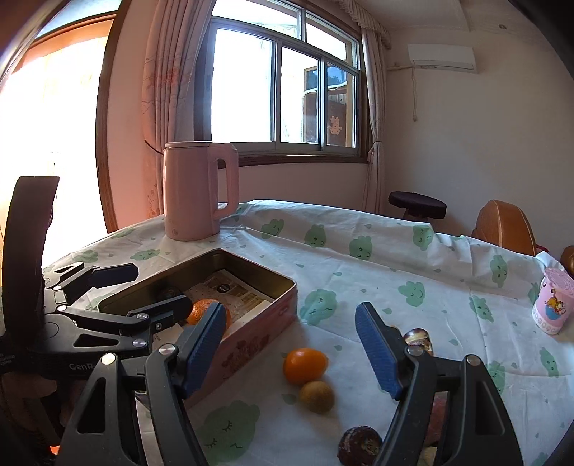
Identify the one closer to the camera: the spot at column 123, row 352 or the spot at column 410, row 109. spot at column 123, row 352
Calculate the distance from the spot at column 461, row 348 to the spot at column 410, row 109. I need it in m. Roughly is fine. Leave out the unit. 2.62
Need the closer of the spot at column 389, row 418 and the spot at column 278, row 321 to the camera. spot at column 389, row 418
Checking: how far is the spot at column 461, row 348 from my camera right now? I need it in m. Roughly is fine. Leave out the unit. 0.18
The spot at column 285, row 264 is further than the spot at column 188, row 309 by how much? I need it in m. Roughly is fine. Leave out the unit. 0.22
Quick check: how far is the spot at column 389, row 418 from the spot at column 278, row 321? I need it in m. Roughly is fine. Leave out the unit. 0.15
